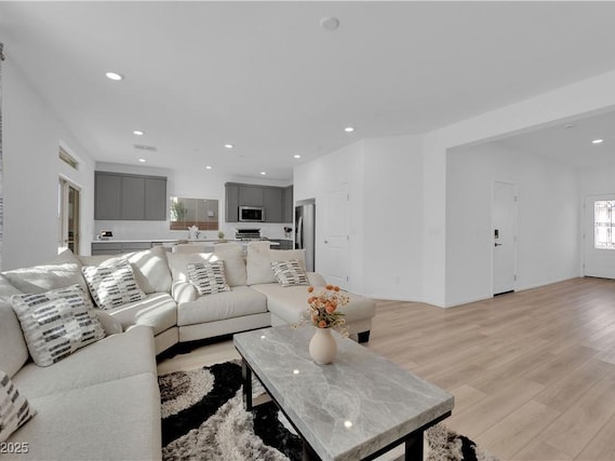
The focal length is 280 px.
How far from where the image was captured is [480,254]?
14.8 feet

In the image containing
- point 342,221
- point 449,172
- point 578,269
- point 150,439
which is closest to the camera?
point 150,439

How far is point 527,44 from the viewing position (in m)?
2.17

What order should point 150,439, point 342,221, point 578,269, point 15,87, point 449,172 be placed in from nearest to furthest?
point 150,439
point 15,87
point 449,172
point 342,221
point 578,269

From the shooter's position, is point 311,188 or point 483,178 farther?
point 311,188

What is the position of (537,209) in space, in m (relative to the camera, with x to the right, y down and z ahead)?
(4.56, -0.41, 5.51)

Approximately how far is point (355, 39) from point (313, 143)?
2674 millimetres

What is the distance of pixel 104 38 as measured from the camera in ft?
7.12

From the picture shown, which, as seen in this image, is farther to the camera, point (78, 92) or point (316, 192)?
point (316, 192)

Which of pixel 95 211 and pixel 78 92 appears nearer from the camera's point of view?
pixel 78 92

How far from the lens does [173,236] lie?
6.85 metres

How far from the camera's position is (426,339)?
296cm

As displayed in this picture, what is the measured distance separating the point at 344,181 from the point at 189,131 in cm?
264

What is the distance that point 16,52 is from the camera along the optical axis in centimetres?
238

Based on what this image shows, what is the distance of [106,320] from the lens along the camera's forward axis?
2110 millimetres

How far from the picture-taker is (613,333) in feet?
10.2

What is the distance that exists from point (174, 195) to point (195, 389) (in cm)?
574

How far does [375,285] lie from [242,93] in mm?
3344

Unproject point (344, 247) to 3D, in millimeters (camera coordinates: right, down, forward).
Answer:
(669, 310, 5100)

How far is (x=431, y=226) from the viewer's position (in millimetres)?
4314

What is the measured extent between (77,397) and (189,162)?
5655mm

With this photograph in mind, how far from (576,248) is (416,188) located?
5.08 m

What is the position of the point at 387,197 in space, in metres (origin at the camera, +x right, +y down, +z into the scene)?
(1.30, -0.54, 4.55)
